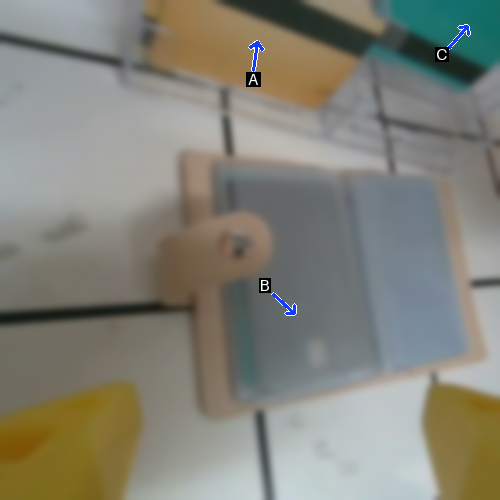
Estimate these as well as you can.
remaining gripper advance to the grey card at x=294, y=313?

2.8 in.

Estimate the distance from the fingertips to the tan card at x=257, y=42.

5.5 in.

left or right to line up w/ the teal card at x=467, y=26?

Right.

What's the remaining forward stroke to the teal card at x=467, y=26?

6.3 in.

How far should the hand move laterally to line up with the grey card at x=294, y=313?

Right: 0.2 in.

